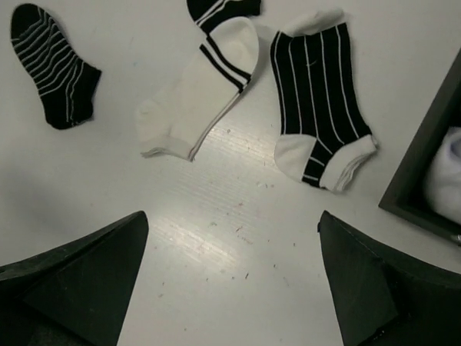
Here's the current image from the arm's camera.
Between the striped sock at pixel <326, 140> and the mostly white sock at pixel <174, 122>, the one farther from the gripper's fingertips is the mostly white sock.
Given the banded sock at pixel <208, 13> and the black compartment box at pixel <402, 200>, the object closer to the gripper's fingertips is the black compartment box.
